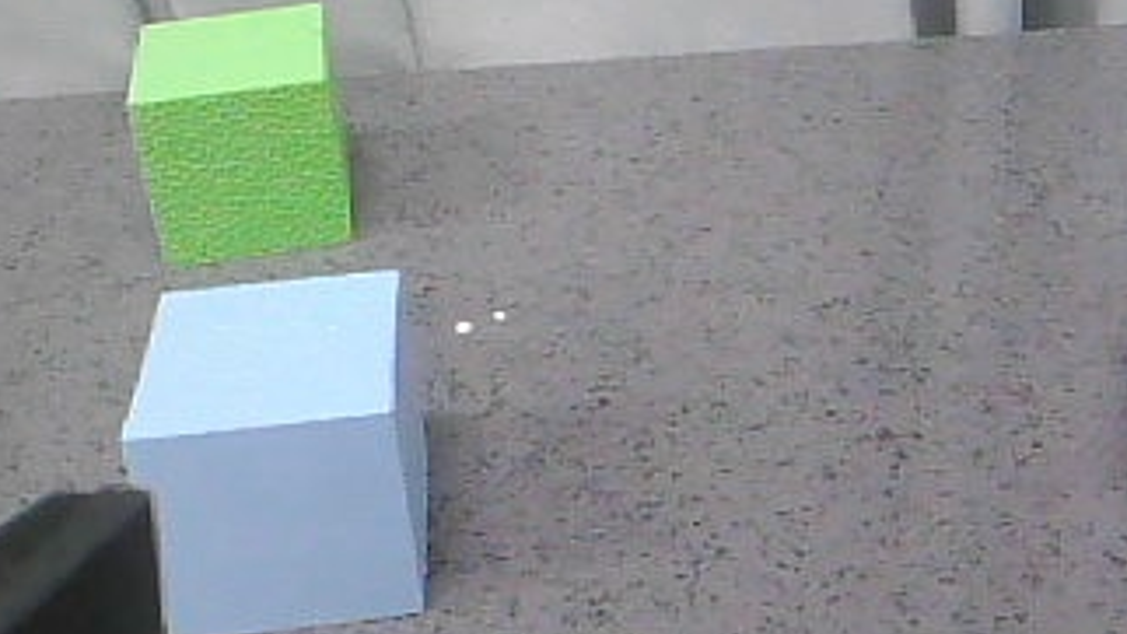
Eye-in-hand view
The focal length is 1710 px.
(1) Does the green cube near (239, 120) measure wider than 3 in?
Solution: No.
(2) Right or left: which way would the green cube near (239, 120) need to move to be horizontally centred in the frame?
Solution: Right.
